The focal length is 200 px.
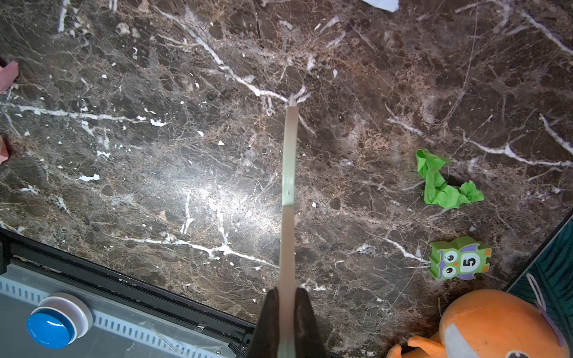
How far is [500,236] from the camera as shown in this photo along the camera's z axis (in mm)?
282

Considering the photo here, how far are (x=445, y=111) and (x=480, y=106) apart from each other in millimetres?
39

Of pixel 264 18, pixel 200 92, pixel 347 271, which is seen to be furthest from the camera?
pixel 347 271

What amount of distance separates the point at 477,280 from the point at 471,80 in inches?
10.53

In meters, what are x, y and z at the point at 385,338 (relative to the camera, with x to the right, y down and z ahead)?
(0.172, 0.241, 0.341)

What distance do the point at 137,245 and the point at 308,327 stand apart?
0.350m

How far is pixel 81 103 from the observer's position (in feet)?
0.863

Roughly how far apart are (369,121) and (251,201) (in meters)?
0.184

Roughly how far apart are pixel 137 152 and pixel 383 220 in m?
0.354

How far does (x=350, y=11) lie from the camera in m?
0.221

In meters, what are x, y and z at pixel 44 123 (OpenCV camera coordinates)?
(-0.325, -0.080, 0.273)

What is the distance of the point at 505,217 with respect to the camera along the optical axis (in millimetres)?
274

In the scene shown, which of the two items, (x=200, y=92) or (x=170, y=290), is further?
(x=170, y=290)

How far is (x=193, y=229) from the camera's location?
12.02 inches

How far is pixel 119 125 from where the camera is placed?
0.880 feet

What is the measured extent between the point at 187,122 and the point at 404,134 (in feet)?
0.912

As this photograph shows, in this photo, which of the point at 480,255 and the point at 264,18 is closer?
the point at 264,18

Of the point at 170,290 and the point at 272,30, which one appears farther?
the point at 170,290

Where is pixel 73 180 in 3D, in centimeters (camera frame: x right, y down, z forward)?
(-30.8, -0.9, 29.4)

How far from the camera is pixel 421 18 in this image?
0.720ft

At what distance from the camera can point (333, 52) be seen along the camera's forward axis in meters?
0.232

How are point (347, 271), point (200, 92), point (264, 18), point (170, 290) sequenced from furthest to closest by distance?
point (170, 290), point (347, 271), point (200, 92), point (264, 18)

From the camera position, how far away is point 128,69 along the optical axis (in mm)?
249
